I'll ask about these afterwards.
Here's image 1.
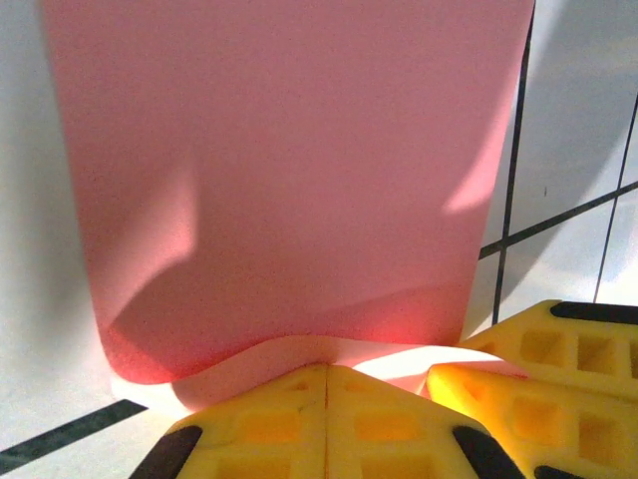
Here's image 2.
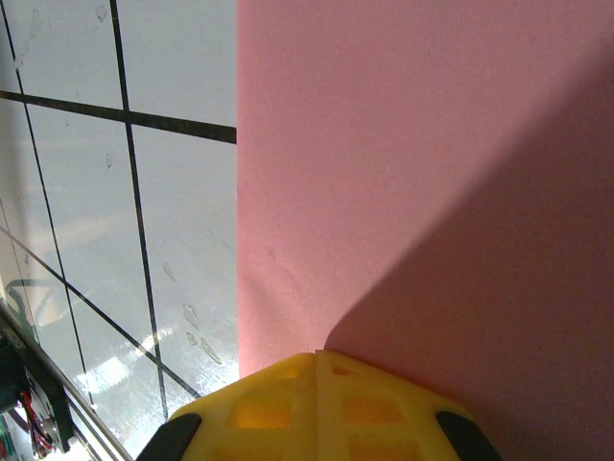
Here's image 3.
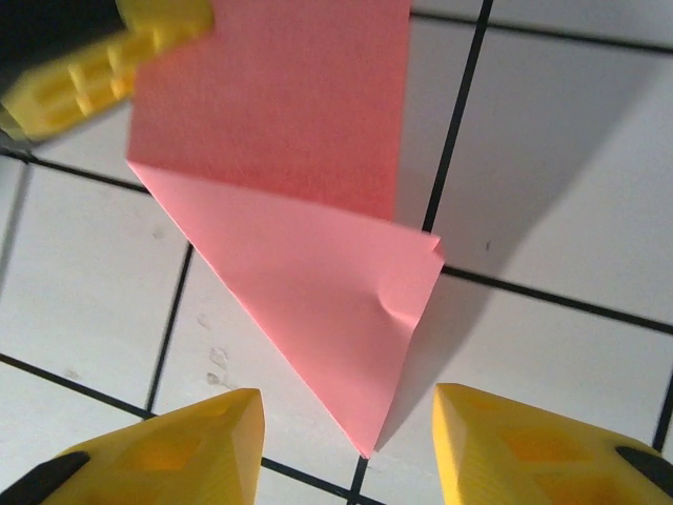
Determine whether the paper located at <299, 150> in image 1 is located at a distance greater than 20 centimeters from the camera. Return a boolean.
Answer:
false
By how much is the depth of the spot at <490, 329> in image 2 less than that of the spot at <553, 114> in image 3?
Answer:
9.6 centimeters
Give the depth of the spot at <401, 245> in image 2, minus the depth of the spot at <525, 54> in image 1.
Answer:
-4.1 centimeters
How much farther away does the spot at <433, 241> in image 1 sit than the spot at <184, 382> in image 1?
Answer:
3.4 centimeters
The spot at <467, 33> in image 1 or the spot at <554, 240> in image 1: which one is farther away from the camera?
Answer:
the spot at <554, 240> in image 1
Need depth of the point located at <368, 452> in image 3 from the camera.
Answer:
16.7 centimeters
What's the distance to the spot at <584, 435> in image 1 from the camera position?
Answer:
8.6 centimeters
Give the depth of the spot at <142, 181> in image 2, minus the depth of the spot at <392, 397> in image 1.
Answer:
5.4 centimeters
